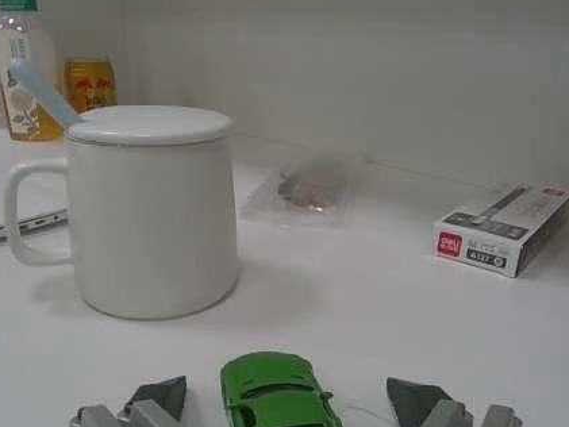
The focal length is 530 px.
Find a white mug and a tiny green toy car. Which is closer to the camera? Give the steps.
White mug: at (149, 210), depth ~ 25.2 cm
Tiny green toy car: at (275, 397), depth ~ 19.6 cm
Compare the depths: 19.6 < 25.2
Closer to the camera: tiny green toy car
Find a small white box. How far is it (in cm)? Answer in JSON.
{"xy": [504, 226], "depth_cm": 34.7}
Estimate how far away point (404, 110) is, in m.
0.538
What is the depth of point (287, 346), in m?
0.258
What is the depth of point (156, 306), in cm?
27.3
